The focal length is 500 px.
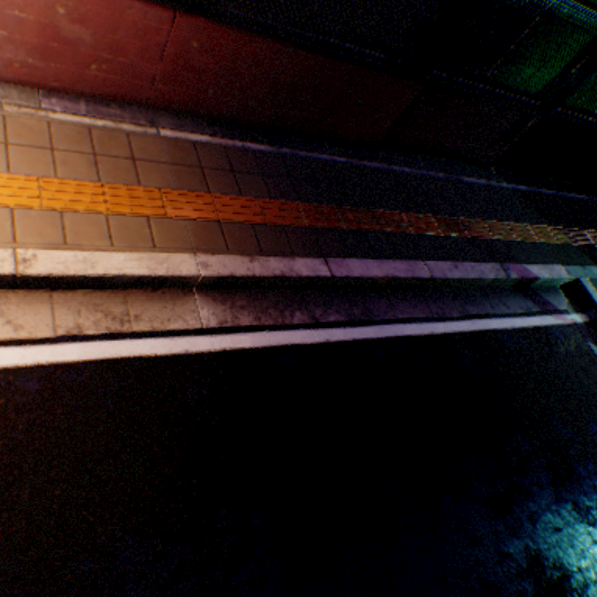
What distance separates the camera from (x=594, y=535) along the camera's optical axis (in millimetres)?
5020

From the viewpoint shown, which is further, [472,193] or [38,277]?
[472,193]

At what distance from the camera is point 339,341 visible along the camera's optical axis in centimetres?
474

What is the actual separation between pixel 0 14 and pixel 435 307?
4891mm

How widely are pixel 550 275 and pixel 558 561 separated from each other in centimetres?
373

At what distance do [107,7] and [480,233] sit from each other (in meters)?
5.05

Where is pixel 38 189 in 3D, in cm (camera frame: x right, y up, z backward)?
(-203, 85, -370)

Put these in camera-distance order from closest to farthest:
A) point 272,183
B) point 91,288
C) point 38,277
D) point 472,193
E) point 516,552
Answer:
1. point 38,277
2. point 91,288
3. point 516,552
4. point 272,183
5. point 472,193

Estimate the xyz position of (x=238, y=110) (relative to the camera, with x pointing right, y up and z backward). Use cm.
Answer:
(-65, 199, -523)

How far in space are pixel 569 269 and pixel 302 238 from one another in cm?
448

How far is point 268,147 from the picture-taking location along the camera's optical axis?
18.1 ft

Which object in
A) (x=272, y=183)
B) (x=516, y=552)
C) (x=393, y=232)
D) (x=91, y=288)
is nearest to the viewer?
(x=91, y=288)

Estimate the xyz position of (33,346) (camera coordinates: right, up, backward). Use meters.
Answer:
(-1.82, -0.32, -3.26)

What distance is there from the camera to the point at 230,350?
4059mm

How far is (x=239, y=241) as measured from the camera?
14.8 ft

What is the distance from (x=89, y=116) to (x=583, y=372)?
249 inches

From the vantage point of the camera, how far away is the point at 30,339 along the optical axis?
3.27m

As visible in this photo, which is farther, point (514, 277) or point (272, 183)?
point (514, 277)

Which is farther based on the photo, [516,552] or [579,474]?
[579,474]

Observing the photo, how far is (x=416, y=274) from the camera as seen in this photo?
18.3ft

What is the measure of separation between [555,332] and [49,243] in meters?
6.06

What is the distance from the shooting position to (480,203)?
725 centimetres

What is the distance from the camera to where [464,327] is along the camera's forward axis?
5.84 metres
